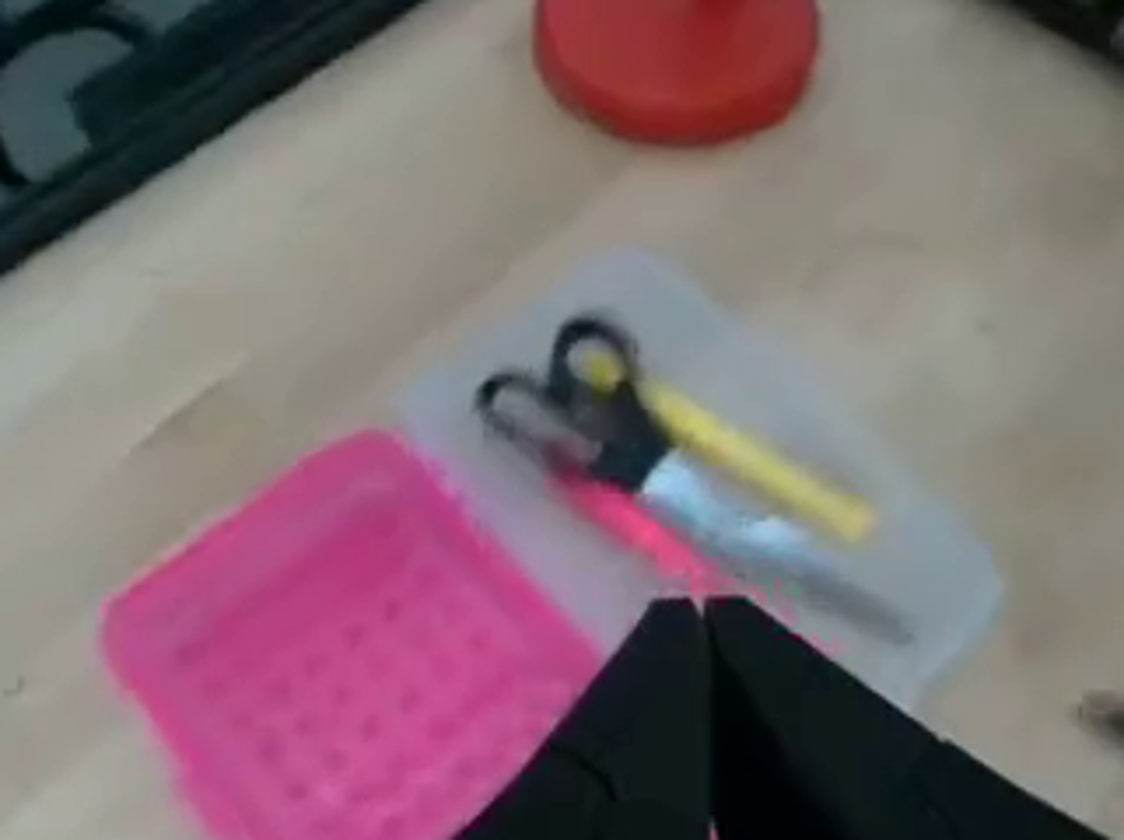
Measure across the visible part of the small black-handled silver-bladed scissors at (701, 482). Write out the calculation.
Actual size: about 18.1 cm
Endpoints: (548, 373), (907, 629)
Size in pixels = sqrt((907 - 548)^2 + (629 - 373)^2) = 441 px
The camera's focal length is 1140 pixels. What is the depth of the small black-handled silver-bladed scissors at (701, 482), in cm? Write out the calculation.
Distance = focal length * actual size / size in pixels = 1140 * 18.1 / 441 = 46.8 cm
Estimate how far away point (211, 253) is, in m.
0.529
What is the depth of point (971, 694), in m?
0.441
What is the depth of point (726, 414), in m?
0.490
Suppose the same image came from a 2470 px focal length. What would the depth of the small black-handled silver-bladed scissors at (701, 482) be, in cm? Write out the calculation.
Distance = focal length * actual size / size in pixels = 2470 * 18.1 / 441 = 101.4 cm
